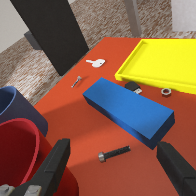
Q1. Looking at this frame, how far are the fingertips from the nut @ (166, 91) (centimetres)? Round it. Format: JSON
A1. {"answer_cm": 15}

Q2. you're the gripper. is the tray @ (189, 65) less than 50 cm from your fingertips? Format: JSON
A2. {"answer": true}

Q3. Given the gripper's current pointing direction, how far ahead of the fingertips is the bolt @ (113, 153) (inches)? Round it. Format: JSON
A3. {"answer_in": 2}

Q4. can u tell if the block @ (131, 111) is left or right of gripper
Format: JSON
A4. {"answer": "right"}

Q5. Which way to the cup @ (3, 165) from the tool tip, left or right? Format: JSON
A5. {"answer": "left"}

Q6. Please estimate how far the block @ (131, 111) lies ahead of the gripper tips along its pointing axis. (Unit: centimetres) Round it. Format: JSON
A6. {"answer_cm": 8}

